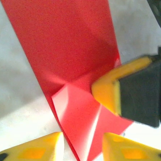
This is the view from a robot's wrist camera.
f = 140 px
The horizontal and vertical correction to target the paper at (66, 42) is 15 mm to the left and 51 mm up.
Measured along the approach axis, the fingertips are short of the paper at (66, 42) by 65 mm.
